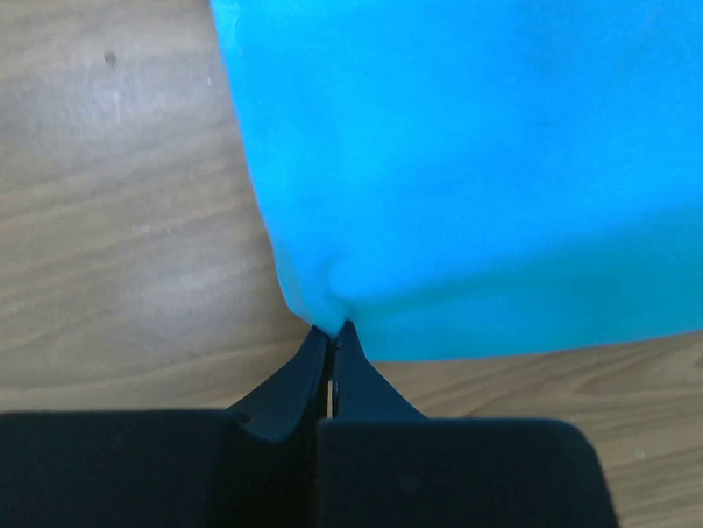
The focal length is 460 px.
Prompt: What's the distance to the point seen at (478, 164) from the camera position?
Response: roughly 5.2 in

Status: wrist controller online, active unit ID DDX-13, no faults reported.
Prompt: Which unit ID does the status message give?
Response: The active unit ID is DDX-13.

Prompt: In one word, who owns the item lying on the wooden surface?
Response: Unknown

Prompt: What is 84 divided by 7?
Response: It's 12.

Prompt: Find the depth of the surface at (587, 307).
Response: roughly 6.0 in

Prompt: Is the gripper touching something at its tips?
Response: Yes, it is.

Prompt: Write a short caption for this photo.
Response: Gripper pinching a blue cloth's corner

